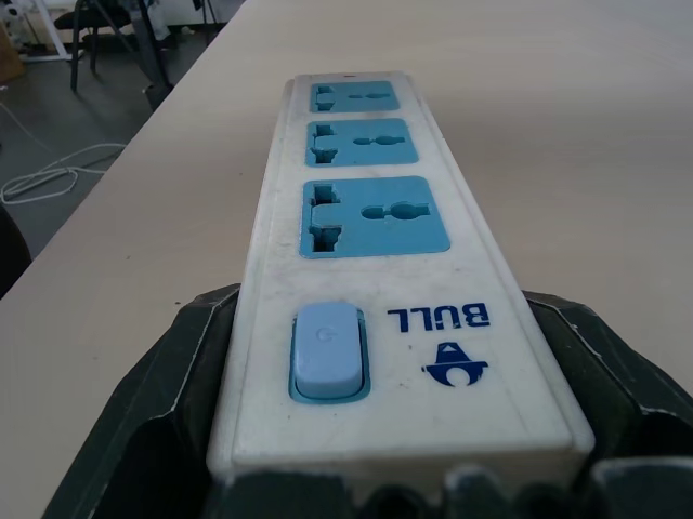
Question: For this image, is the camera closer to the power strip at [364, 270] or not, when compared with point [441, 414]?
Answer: no

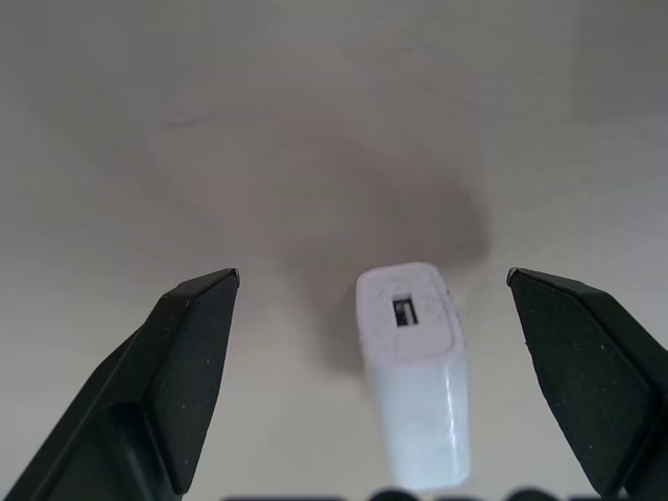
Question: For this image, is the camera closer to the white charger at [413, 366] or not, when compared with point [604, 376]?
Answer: no

